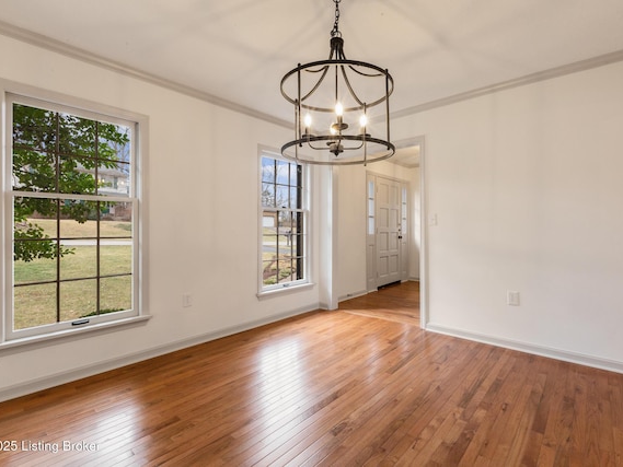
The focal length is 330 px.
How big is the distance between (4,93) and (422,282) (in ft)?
13.2

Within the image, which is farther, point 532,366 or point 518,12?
point 532,366

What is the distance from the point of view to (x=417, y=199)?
284 inches

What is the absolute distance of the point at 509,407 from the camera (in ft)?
6.99

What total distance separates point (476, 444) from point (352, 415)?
0.73 metres

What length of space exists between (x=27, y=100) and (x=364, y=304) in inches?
173

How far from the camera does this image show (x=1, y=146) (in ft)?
7.84

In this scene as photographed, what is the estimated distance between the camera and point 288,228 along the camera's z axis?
4.46 m

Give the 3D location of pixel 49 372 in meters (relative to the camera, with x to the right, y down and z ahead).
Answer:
(-1.96, 1.05, 2.57)

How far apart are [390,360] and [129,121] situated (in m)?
3.17

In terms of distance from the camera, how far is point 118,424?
206cm

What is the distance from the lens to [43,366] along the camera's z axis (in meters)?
2.54

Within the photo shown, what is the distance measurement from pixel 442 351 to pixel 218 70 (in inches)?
132

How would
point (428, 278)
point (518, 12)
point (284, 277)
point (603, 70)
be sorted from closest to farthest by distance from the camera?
point (518, 12) < point (603, 70) < point (428, 278) < point (284, 277)

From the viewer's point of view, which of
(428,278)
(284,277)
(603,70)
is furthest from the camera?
(284,277)

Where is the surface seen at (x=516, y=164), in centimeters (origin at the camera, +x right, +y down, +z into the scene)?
(198, -67, 308)

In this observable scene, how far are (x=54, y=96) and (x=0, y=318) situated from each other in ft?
5.43

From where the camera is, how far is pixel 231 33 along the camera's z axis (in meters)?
2.47

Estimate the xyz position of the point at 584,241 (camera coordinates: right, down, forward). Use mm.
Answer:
(2358, 67, 2718)

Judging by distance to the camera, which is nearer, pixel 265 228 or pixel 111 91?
pixel 111 91

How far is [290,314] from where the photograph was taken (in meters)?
4.37

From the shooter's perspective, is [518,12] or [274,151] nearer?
[518,12]

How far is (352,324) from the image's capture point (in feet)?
13.2
